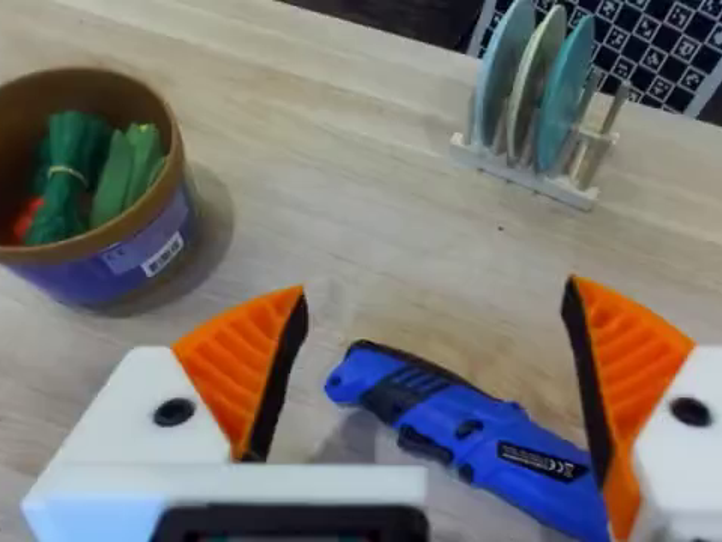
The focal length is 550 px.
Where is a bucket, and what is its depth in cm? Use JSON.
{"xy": [98, 265], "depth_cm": 32.1}
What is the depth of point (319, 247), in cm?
41.9
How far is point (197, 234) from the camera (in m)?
0.403
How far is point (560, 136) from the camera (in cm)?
40.3
